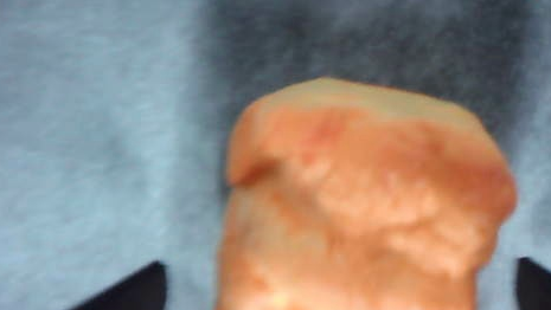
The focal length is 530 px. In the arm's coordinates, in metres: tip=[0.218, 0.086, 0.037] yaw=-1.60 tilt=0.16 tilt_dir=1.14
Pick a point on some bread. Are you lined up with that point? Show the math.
Bread: pixel (360, 269)
Spot straight below the gripper: (344, 276)
Gap right in the picture ≈ 0.006 m
Gap up in the picture ≈ 0.019 m
Picture right, in the arm's axes = (cos(yaw), sin(yaw)) = (cos(-1.60), sin(-1.60)) = (-0.029, -1.000)
Picture up, in the arm's axes = (-sin(yaw), cos(yaw)) = (1.000, -0.029)
Move = gap right · picture right + gap up · picture up = 0.006 · (-0.029, -1.000) + 0.019 · (1.000, -0.029) = (0.019, -0.007) m
New position = tip + move = (0.218, 0.086) + (0.019, -0.007) = (0.237, 0.079) m
Length of the move = √(0.019² + (-0.007)²) = 0.02025 m
Lined up (within 0.02 m)? 0.02025 ≥ 0.02, so no
